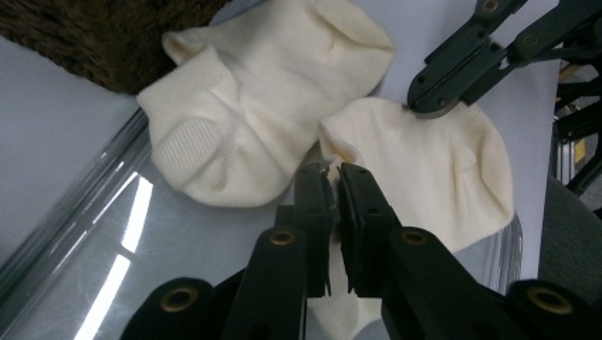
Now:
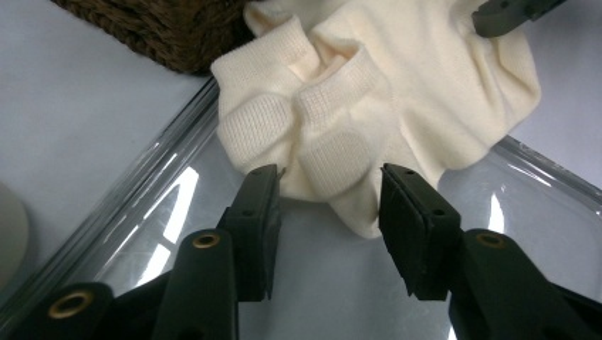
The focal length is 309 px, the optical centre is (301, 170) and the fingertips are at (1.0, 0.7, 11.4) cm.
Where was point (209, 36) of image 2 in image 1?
[144, 59]
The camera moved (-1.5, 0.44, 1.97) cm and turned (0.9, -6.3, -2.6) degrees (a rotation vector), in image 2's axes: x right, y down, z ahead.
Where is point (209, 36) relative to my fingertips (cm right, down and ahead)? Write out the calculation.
Same point in image 1: (144, 59)
Lens distortion: small
Corrected for the turn = (144, 59) rotated by (-0.9, 6.3, 2.6) degrees = (190, 64)
Parallax in y = 64 - 36 = 28 px
Pixels from centre = 64 - 170 = -106 px
Depth = (focal length * move down - pixels from centre * move ahead) / parallax = (309 * 0.44 - (-106) * 1.97) / 28 = (135.96 - (-208.82)) / 28 = 344.78 / 28 = 12.3 cm
Right of the camera = (x - centre x) * depth / focal length = (209 - 301) * 12.3 / 309 = -3.7 cm
Down from the camera = (y - centre y) * depth / focal length = (36 - 170) * 12.3 / 309 = -5.3 cm
From the fingertips = (right, down, depth) - fingertips = (-3.7, -5.3, 12.3) - (1.0, 0.7, 11.4) = (-4.7, -6.0, 0.9) cm
Between the fingers? no
